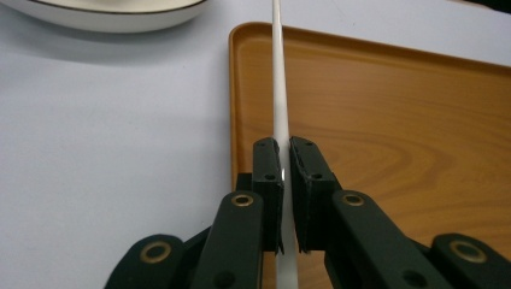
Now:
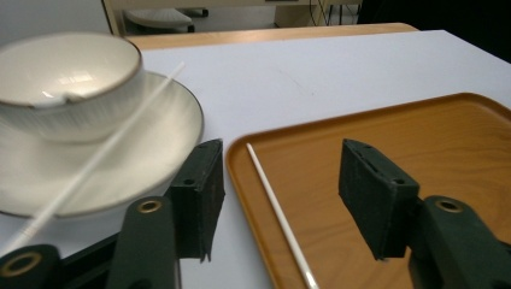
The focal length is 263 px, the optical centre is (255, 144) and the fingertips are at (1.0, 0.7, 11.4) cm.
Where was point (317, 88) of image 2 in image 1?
[361, 21]
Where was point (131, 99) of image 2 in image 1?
out of view
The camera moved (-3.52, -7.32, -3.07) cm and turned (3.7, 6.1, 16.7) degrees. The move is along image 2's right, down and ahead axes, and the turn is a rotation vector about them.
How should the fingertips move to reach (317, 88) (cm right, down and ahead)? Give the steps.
Same point in image 1: (361, 21)
Lens distortion: small
Without the rotation = (361, 21) rotated by (-3.7, -6.1, -16.7) degrees = (293, 24)
Disparity in y = 24 - 88 = -64 px
Pixels from centre = 24 - 144 = -120 px
Depth = (focal length * move down - pixels from centre * move ahead) / disparity = (263 * (-7.32) - (-120) * (-3.07)) / (-64) = (-1925.16 - 368.4) / (-64) = -2293.56 / (-64) = 35.8 cm
Right of the camera = (x - centre x) * depth / focal length = (317 - 255) * 35.8 / 263 = 8.4 cm
Down from the camera = (y - centre y) * depth / focal length = (88 - 144) * 35.8 / 263 = -7.6 cm
Offset = (right, down, depth) - fingertips = (8.4, -7.6, 35.8) - (1.0, 0.7, 11.4) = (7.4, -8.3, 24.4) cm
Between the fingers? no
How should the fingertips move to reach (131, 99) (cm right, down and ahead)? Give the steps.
Same point in image 1: out of view, so can't triangulate
Depth ~ 21.3 cm
Right of the camera = (x - centre x) * depth / focal length = (131 - 255) * 21.3 / 263 = -10.0 cm
Down from the camera = (y - centre y) * depth / focal length = (99 - 144) * 21.3 / 263 = -3.6 cm
Offset = (right, down, depth) - fingertips = (-10.0, -3.6, 21.3) - (1.0, 0.7, 11.4) = (-11.0, -4.3, 9.9) cm
Between the fingers? no
